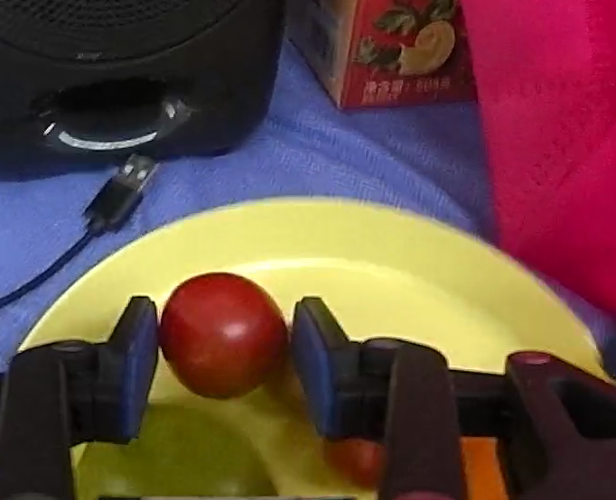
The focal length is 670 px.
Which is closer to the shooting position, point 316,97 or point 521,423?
point 521,423

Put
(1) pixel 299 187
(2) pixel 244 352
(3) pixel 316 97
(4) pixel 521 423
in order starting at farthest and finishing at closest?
(3) pixel 316 97
(1) pixel 299 187
(2) pixel 244 352
(4) pixel 521 423

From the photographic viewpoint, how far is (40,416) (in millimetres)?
80

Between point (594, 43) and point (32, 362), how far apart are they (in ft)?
0.529

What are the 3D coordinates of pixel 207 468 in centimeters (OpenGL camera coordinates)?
(-2.4, -5.7, -16.6)

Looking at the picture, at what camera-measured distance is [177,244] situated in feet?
0.648

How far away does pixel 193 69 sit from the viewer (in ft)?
0.704

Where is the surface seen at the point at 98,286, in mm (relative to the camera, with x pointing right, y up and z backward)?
(-58, -11, -183)

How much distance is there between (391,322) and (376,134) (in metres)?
0.091

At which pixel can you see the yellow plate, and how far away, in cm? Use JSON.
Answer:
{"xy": [335, 243], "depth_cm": 21.6}

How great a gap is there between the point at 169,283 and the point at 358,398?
98 millimetres

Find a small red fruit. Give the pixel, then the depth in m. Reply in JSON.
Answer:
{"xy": [222, 347], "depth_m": 0.144}

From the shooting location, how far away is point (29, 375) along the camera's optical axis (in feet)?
0.297

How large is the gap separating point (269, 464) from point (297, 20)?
0.203 meters

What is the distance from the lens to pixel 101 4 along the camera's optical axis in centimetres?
18.3

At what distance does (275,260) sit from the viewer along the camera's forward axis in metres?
0.212

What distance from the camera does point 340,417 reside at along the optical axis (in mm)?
114

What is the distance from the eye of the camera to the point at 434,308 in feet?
0.705

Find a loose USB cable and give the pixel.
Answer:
(123, 189)

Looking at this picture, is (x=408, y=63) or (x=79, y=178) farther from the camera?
(x=408, y=63)
